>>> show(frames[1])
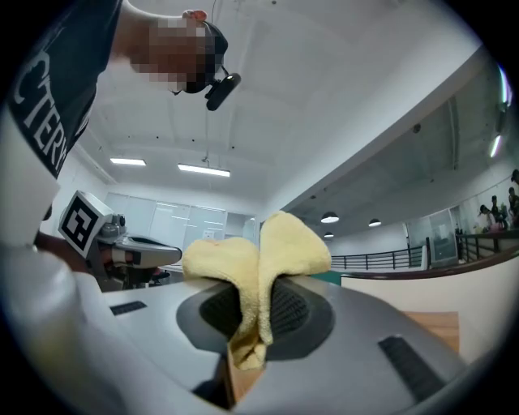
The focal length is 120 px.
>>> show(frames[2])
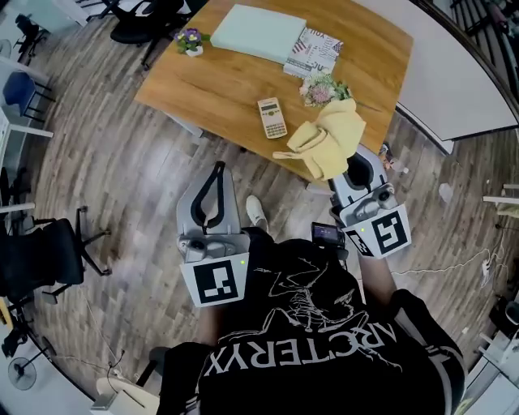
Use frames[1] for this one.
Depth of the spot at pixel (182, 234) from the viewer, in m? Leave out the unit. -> 2.94
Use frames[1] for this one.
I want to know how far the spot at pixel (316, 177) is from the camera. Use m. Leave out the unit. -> 1.69
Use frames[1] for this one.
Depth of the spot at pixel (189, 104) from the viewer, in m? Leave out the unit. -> 1.89
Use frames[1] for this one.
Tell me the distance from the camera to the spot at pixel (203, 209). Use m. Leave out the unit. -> 3.34
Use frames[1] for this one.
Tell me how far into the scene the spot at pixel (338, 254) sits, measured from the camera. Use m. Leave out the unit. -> 7.06
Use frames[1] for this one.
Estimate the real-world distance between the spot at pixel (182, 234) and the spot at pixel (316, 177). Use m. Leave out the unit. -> 3.39
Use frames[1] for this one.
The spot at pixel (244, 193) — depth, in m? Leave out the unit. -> 3.97
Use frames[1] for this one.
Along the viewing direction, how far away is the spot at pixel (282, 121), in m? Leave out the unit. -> 2.32
